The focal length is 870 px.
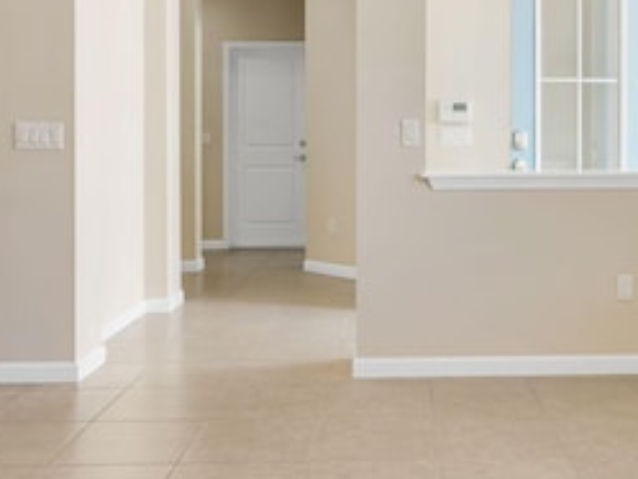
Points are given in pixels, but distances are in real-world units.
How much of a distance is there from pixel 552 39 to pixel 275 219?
13.2 feet

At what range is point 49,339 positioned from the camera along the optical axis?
418 centimetres

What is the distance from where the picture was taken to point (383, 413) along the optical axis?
353 centimetres

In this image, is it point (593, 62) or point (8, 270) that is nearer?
point (8, 270)

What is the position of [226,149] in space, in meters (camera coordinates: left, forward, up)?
(0.84, 8.40, 0.87)

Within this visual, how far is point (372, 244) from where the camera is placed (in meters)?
3.97

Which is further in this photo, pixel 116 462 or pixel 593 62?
pixel 593 62

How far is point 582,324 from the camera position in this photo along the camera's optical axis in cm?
391

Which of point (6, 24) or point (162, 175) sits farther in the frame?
point (162, 175)

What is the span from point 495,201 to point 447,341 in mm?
681

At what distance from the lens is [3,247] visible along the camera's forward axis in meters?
4.15

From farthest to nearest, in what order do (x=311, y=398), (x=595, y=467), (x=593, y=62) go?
(x=593, y=62), (x=311, y=398), (x=595, y=467)

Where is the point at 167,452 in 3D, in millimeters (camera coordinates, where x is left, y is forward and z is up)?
(502, 3235, -726)

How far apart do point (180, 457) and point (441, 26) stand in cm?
306

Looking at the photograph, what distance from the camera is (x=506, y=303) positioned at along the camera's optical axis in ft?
12.9

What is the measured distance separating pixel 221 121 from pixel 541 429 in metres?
5.71

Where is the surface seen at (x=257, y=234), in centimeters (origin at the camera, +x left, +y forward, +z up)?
(55, 855, 7)

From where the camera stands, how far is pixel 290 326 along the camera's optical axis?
5.17 metres

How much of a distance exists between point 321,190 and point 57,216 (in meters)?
3.02

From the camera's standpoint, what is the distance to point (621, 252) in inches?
152

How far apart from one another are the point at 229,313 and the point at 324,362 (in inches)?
53.7

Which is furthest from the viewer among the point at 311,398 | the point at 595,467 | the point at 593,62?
the point at 593,62

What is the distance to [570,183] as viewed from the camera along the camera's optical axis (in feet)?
12.6
